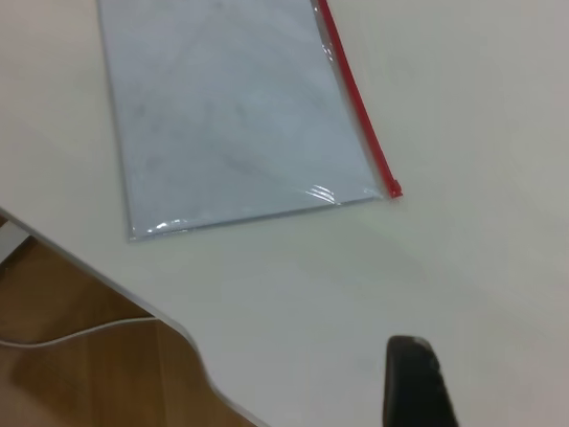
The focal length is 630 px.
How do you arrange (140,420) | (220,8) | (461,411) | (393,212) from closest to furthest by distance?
(461,411), (393,212), (220,8), (140,420)

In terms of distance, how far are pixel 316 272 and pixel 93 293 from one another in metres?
0.96

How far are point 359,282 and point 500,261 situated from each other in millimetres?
124

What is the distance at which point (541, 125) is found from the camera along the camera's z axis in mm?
622

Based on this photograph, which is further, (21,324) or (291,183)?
(21,324)

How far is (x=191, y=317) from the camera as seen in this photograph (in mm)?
492

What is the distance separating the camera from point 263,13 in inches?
26.35

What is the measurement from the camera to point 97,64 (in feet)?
2.02

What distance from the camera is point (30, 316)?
4.364ft

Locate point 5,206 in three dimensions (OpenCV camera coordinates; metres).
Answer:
(-0.230, -0.006, 0.529)

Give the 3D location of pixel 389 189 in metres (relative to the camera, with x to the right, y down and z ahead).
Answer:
(0.094, -0.021, 0.567)

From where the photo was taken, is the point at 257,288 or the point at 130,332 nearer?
the point at 257,288

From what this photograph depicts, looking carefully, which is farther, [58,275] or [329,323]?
[58,275]

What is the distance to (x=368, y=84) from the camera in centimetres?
63.1

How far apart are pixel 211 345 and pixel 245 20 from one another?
351mm

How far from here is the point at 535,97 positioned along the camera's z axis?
2.100ft

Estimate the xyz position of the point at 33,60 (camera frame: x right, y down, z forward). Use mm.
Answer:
(-240, -147, 613)

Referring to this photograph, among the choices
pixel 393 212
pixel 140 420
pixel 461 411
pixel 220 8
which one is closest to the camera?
pixel 461 411

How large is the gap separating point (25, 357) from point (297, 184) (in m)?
0.95

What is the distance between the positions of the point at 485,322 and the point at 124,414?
92.1 centimetres

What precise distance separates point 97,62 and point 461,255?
0.39 metres

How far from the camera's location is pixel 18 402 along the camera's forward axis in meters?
1.24

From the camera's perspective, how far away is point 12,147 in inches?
22.04
